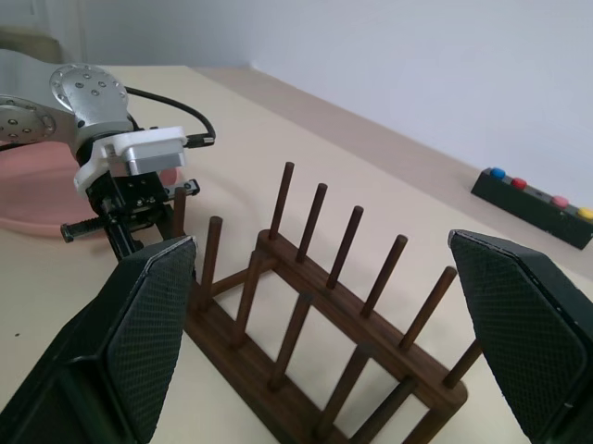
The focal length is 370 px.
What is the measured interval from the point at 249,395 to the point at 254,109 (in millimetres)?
582

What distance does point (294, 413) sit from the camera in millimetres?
220

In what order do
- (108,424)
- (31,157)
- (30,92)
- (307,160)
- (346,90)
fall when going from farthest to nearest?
(346,90)
(307,160)
(31,157)
(30,92)
(108,424)

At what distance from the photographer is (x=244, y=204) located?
407mm

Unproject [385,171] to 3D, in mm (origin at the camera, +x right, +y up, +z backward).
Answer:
(151, 82, -586)

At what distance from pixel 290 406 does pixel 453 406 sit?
9.8cm

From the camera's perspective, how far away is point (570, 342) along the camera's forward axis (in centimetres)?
6.0

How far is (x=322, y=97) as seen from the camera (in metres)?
0.844

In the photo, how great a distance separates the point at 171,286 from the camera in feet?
0.273

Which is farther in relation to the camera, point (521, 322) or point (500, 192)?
point (500, 192)

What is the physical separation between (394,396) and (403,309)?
0.094 metres

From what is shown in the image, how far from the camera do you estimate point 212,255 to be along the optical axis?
0.259 metres

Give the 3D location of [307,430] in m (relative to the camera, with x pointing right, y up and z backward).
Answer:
(0.009, -0.122, -0.212)

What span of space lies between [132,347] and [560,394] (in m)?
0.075

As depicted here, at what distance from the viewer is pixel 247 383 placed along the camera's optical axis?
0.230 m

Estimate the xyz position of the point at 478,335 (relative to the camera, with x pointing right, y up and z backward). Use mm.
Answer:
(45, -27, -88)

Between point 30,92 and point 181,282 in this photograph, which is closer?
point 181,282

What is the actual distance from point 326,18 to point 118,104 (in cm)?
63.7

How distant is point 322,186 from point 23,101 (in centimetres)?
21.6

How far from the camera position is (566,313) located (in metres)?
0.062

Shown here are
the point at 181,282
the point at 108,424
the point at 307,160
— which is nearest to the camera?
the point at 108,424

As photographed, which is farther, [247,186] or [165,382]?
[247,186]

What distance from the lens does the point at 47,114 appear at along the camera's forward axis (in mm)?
253
